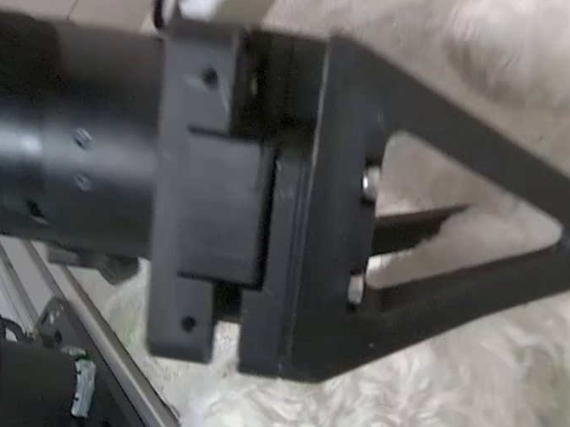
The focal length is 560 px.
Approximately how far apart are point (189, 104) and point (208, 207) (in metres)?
0.02

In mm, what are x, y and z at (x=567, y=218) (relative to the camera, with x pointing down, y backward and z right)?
(1, -117, 63)

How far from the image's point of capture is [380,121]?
0.11m

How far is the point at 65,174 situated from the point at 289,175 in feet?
0.18

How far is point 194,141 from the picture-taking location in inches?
4.19

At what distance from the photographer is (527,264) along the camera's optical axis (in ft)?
0.39

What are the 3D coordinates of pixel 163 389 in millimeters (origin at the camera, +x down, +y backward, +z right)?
(100, -357, -70)

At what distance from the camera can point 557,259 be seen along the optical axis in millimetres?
119

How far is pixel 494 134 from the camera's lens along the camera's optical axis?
0.11 meters

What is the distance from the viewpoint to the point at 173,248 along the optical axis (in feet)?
0.36

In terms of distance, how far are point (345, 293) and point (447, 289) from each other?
0.03m

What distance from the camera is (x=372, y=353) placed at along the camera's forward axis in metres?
0.12

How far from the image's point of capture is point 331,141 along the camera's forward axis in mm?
106

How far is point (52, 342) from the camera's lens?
18.18 inches

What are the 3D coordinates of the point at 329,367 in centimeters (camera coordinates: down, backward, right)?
(2.9, -11.5, 1.0)
